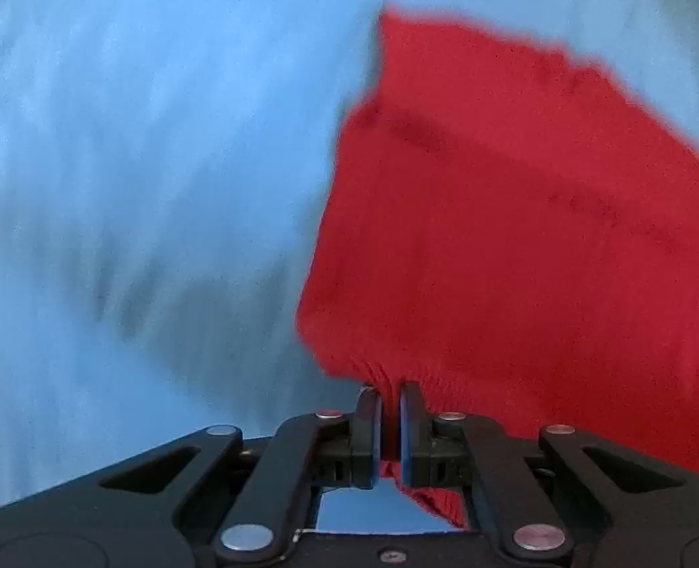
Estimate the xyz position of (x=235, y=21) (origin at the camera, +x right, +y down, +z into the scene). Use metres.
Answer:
(-0.104, -0.227, 0.377)

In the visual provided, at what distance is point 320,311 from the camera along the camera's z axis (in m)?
0.297

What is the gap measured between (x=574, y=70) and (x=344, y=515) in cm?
50.0

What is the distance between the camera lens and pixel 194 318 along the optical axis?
27.7 centimetres

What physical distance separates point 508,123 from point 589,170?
0.088 m

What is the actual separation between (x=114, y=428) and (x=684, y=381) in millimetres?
423

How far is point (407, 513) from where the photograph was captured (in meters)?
0.250

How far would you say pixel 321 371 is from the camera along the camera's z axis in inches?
11.12

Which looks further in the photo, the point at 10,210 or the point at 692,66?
the point at 692,66

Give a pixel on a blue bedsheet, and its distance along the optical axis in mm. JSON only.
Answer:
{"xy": [101, 153], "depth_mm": 299}

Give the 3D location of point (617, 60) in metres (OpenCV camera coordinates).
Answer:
(0.343, -0.294, 0.521)

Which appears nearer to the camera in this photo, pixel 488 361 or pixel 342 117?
pixel 488 361

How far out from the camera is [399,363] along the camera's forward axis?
295mm

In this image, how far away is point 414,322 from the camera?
0.309 m

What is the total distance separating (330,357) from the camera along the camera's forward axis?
0.286 m

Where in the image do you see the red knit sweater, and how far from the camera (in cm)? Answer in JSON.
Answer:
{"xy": [520, 234], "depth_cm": 35.7}

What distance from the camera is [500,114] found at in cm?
40.2

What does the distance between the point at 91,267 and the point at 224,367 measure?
0.104m

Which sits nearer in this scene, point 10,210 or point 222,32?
point 10,210
